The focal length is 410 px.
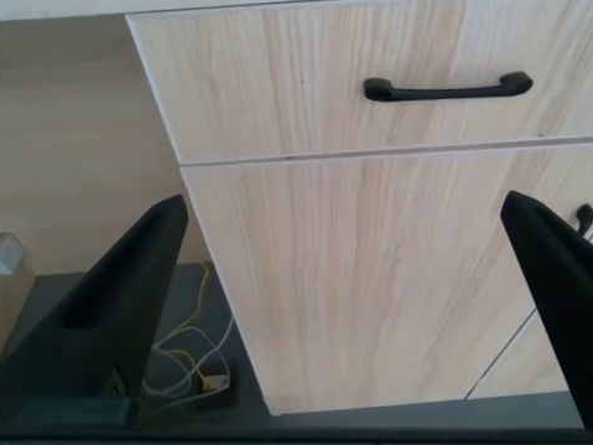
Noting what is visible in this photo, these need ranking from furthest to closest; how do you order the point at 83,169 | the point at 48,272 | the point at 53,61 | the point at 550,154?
the point at 48,272 > the point at 83,169 > the point at 53,61 > the point at 550,154

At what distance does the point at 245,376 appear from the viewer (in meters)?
1.068

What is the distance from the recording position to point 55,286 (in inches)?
48.52

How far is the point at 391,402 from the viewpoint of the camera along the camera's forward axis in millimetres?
1088

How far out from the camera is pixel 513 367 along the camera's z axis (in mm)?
835

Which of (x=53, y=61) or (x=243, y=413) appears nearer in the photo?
(x=53, y=61)

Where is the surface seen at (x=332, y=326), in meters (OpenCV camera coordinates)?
(0.060, 0.172, 0.672)

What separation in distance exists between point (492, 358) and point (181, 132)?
0.785 meters

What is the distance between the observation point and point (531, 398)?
3.063ft

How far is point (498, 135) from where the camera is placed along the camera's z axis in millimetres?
378

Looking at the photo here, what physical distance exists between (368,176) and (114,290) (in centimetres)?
34.1

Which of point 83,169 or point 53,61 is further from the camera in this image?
point 83,169

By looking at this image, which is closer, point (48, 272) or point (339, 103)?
point (339, 103)

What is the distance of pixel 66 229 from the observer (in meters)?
1.120

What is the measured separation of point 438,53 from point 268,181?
187mm

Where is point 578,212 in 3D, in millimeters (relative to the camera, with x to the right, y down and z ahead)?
(351, -12, 485)

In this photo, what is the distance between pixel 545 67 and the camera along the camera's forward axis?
0.321m

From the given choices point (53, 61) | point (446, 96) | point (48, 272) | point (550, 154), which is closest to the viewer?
point (446, 96)

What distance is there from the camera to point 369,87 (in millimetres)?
313

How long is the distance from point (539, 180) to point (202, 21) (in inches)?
15.03

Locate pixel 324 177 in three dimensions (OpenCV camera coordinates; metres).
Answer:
(0.028, -0.044, 0.399)

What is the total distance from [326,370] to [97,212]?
0.707 m

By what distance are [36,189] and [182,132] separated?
848mm
